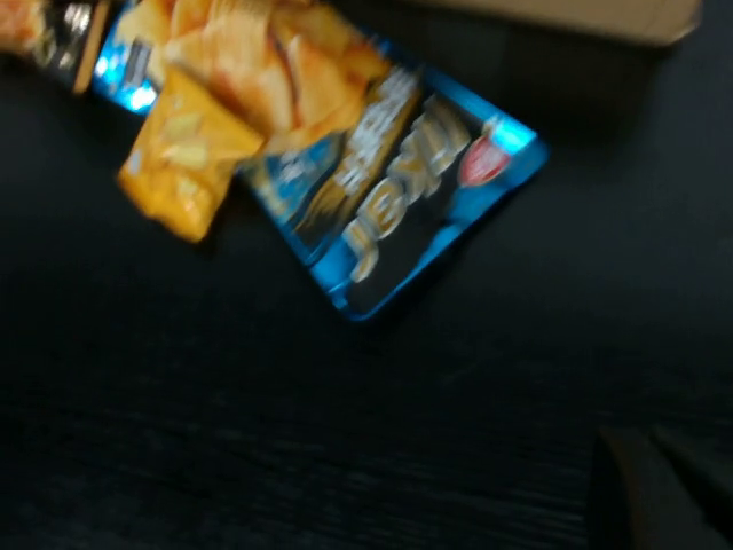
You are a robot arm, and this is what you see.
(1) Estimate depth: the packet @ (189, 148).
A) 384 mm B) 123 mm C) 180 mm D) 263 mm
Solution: A
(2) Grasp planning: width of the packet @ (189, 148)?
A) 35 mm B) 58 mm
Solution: B
